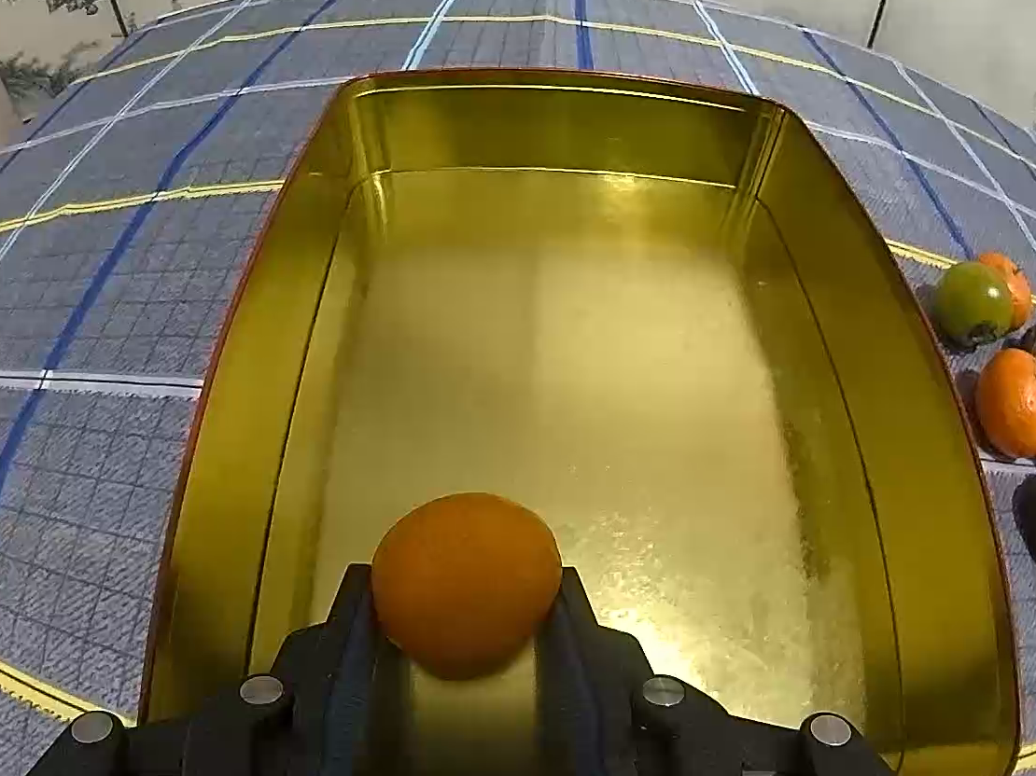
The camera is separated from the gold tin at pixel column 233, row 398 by 5in.
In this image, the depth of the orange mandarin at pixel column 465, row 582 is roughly 4in.
